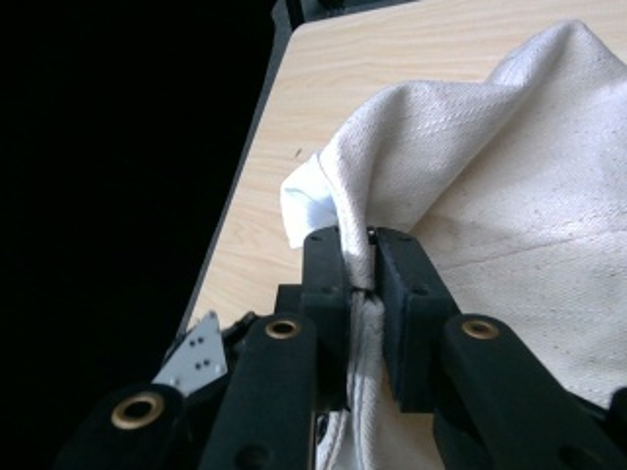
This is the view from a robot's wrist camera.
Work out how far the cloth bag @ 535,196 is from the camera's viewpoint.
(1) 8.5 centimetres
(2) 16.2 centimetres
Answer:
(2) 16.2 centimetres
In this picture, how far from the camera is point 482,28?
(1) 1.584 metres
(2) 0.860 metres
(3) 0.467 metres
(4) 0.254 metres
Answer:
(3) 0.467 metres
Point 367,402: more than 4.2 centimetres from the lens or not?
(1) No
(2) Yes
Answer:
(2) Yes
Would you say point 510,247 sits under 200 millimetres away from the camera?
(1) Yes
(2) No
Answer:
(1) Yes
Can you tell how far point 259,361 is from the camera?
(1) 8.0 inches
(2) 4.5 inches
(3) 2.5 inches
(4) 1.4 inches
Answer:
(3) 2.5 inches
